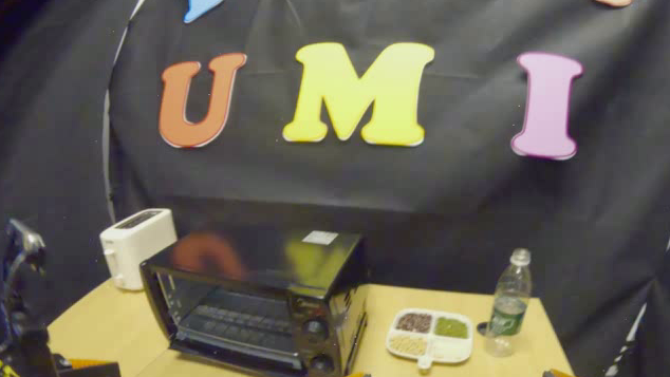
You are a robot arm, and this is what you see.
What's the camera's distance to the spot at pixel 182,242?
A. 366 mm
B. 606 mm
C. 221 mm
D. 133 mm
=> B
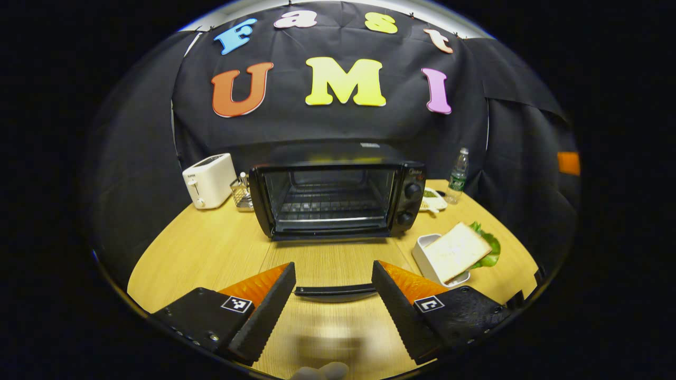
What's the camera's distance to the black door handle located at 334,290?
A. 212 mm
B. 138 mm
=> A
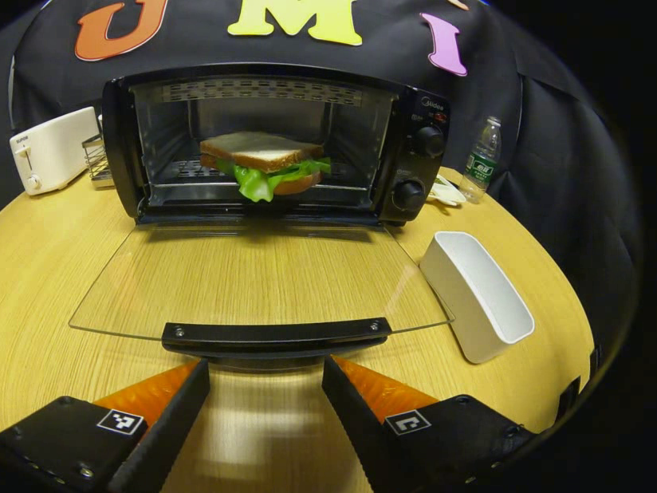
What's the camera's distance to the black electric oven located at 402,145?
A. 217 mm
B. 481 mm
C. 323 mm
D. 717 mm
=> A
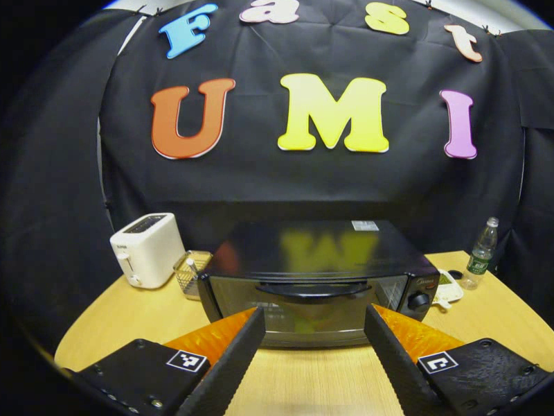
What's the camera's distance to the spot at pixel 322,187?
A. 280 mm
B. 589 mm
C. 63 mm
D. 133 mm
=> B
